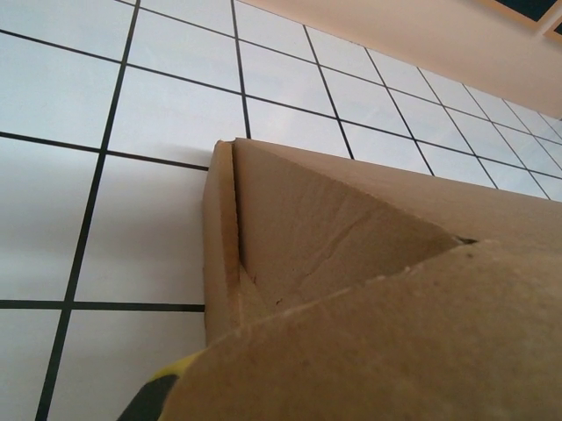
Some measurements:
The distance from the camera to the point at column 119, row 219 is 0.19 meters.
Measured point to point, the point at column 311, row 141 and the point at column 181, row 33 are 0.17 meters apart.
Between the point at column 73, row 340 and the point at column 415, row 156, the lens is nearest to the point at column 73, row 340.
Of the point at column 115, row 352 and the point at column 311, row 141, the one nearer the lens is the point at column 115, row 352.
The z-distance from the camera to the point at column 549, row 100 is 0.68 meters.
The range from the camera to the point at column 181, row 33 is 0.33 meters.
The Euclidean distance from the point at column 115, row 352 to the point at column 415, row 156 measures 0.33 meters.
